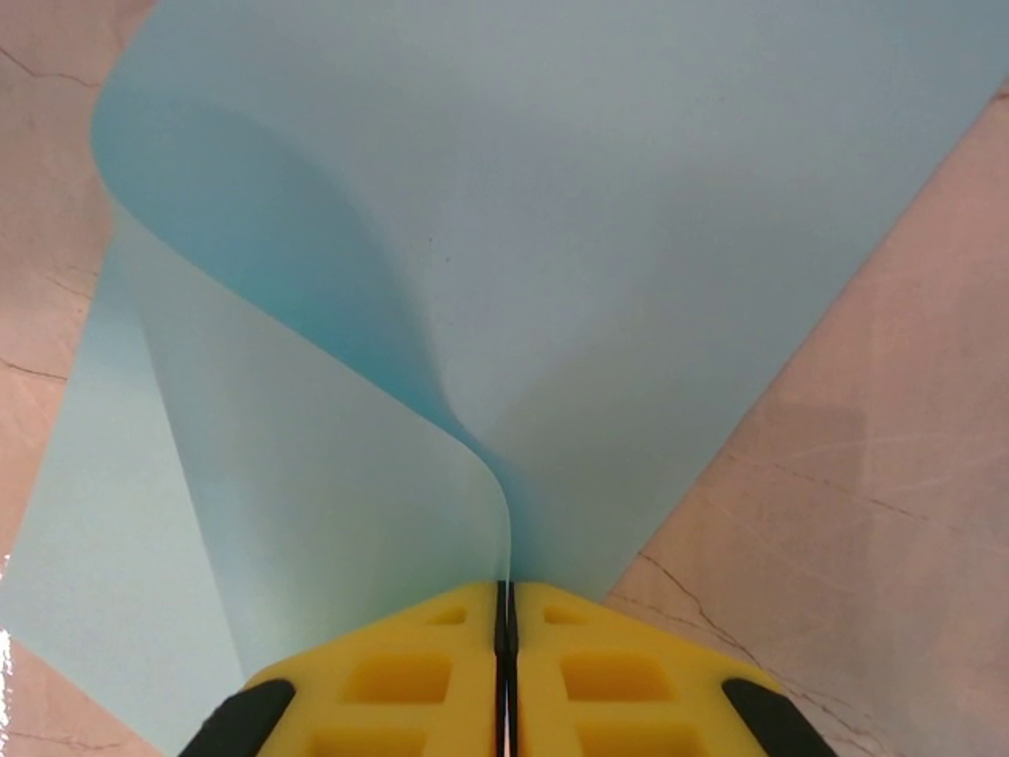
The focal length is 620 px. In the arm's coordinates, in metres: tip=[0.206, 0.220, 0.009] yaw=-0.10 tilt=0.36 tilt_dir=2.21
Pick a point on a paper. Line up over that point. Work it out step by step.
Paper: pixel (565, 221)
Where the gripper would land: (509, 610)
Error right in the image ≈ 0.008 m
Error up in the image ≈ 0.057 m
Image right, in the arm's axes = (cos(yaw), sin(yaw)) = (cos(-0.10), sin(-0.10)) = (0.995, -0.100)
Image up, in the arm's axes = (-sin(yaw), cos(yaw)) = (0.100, 0.995)
Move = error right · image right + error up · image up = 0.008 · (0.995, -0.100) + 0.057 · (0.100, 0.995) = (0.014, 0.056) m
New position = tip + move = (0.206, 0.220) + (0.014, 0.056) = (0.220, 0.276) m
Length of the move = √(0.014² + 0.056²) = 0.058 m
Lined up before moving (within 0.02 m)? 0.058 ≥ 0.02, so no
